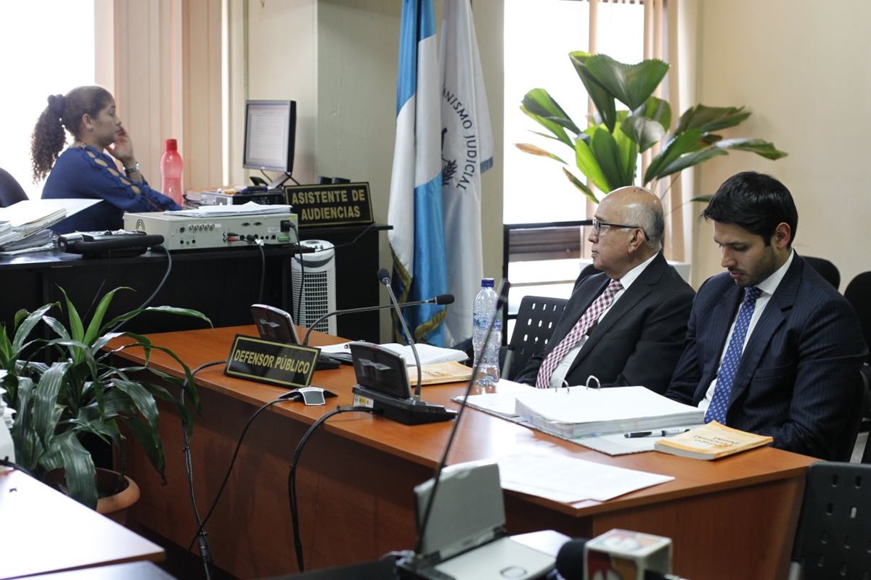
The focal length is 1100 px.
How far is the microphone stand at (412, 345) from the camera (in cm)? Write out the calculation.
Opposite edges: (382, 268), (421, 399)
Real span ≈ 31.7 cm
Span in pixels = sqrt((421 - 382)^2 + (399 - 268)^2) = 137 px
Distance from the camera = focal length * real span / span in pixels = 1100 * 31.7 / 137 = 254.5 cm
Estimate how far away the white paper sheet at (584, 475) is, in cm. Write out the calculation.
Opposite edges: (501, 457), (654, 486)
Real span ≈ 28.1 cm
Span in pixels = sqrt((654 - 501)^2 + (486 - 457)^2) = 156 px
Distance from the camera = focal length * real span / span in pixels = 1100 * 28.1 / 156 = 198.1 cm
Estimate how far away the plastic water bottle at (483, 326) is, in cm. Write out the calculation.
Opposite edges: (487, 278), (486, 392)
Real span ≈ 33.6 cm
Span in pixels = sqrt((487 - 486)^2 + (392 - 278)^2) = 114 px
Distance from the camera = focal length * real span / span in pixels = 1100 * 33.6 / 114 = 324.2 cm
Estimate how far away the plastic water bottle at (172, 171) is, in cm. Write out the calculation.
Opposite edges: (174, 138), (175, 202)
Real span ≈ 28.1 cm
Span in pixels = sqrt((175 - 174)^2 + (202 - 138)^2) = 64 px
Distance from the camera = focal length * real span / span in pixels = 1100 * 28.1 / 64 = 483.0 cm
